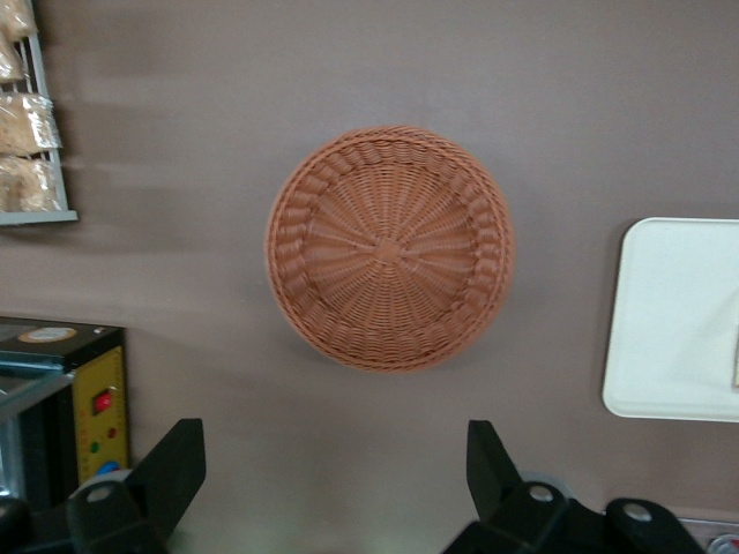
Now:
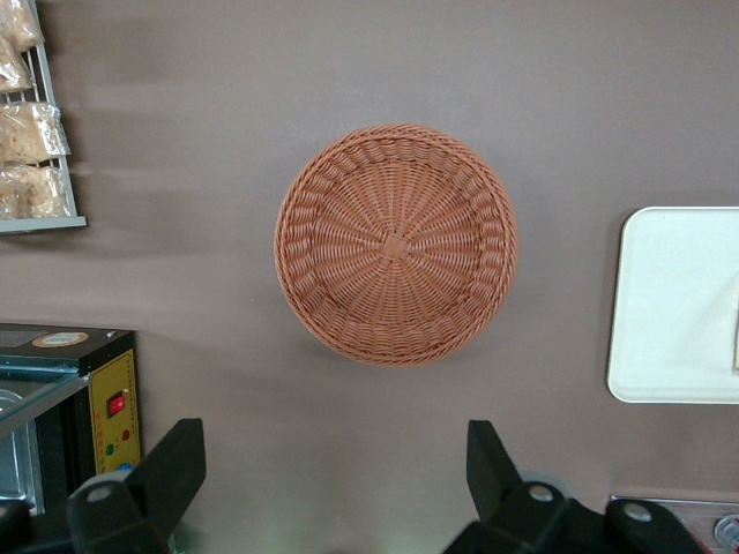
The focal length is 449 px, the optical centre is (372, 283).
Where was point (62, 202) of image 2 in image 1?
[52, 196]
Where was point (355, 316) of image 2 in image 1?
[346, 320]
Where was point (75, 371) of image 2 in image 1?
[59, 367]
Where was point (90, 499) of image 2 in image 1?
on the gripper
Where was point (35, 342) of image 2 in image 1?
[21, 336]
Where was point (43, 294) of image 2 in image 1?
[33, 288]
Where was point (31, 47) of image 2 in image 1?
[24, 38]
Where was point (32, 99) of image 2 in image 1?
[25, 91]
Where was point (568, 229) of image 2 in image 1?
[567, 237]
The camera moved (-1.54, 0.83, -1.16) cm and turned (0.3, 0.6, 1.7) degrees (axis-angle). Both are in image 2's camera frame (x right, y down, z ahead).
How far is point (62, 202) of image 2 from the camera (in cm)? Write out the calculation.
Match in image 1: (52, 196)
Lens distortion: small
Corrected for the turn = (52, 196) rotated by (-0.3, -0.6, -1.7) degrees = (43, 207)
Disparity in x = 43 - 62 = -19 px
Pixels from centre = 43 - 372 = -329 px
Depth = (focal length * move right - pixels from centre * move ahead) / disparity = (449 * (-1.54) - (-329) * (-1.16)) / (-19) = (-691.46 - 381.64) / (-19) = -1073.1 / (-19) = 56.5 cm
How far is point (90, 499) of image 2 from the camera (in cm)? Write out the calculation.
Match in image 1: it moves with the camera, so can't triangulate
Depth: about 10.1 cm
